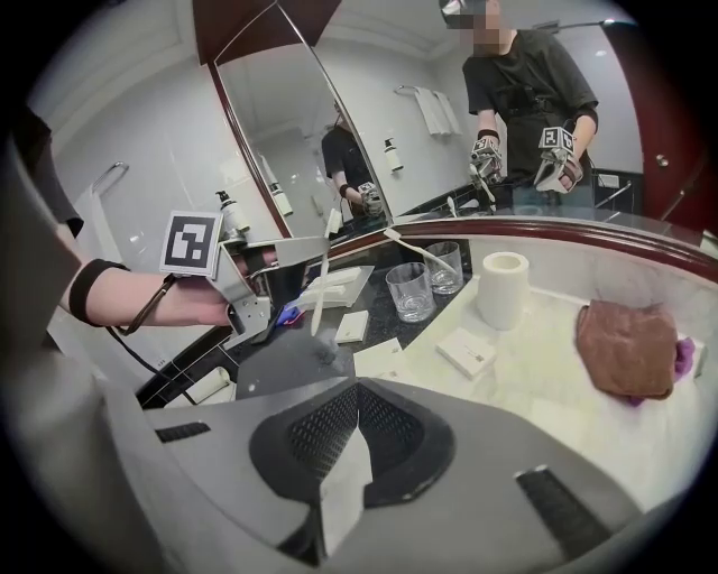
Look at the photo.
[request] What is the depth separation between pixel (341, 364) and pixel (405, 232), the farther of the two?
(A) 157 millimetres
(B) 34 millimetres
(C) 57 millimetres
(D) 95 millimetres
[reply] (A) 157 millimetres
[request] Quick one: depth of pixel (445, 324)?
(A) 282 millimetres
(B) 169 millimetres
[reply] (A) 282 millimetres
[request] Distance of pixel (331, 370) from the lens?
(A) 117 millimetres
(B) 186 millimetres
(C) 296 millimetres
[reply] (C) 296 millimetres
